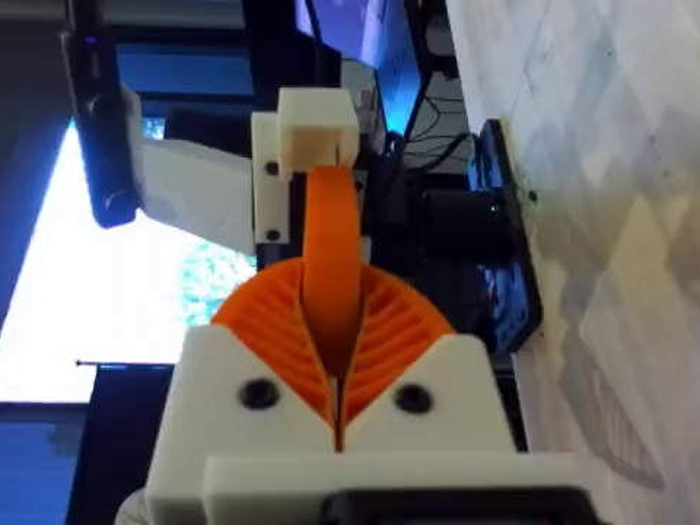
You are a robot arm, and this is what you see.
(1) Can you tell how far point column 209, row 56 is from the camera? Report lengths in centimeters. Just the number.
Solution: 347.9
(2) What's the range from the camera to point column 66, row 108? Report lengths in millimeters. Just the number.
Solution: 3092
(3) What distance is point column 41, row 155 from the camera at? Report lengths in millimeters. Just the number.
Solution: 2922
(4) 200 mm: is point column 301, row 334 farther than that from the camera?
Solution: no
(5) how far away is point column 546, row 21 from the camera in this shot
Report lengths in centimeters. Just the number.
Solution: 38.8
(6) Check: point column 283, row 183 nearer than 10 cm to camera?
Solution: no
